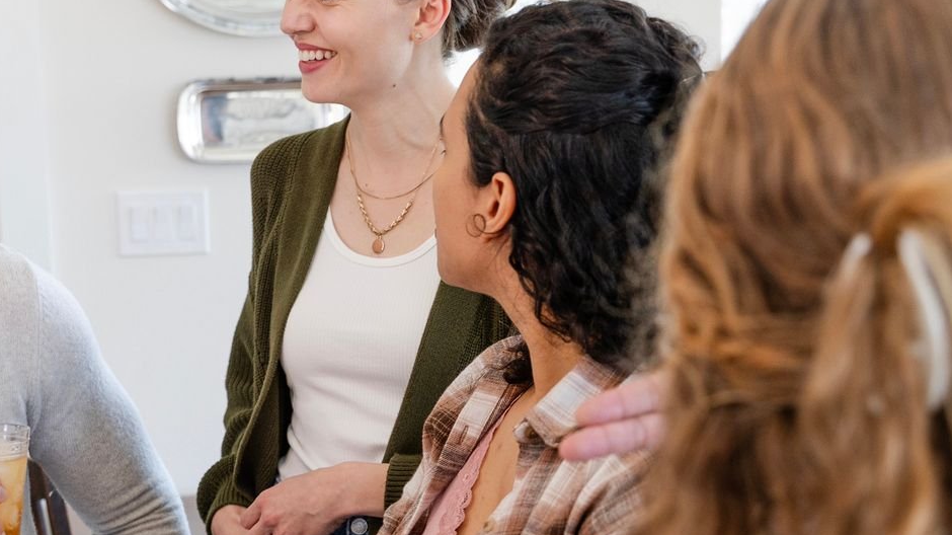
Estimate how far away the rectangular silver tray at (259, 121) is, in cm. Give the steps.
Endpoints: (176, 115), (347, 111)
True size ≈ 33.8 cm
Apparent size = √((347 − 176)² + (115 − 111)²) = 171 px
Focal length ≈ 1730 px
Distance = focal length × true size ÷ apparent size = 1730 × 33.8 ÷ 171 = 342.0 cm
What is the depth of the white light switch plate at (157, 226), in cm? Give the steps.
Endpoints: (117, 222), (208, 222)
True size ≈ 17.9 cm
Apparent size = 208 − 117 = 91 px
Distance = focal length × true size ÷ apparent size = 1730 × 17.9 ÷ 91 = 340.3 cm
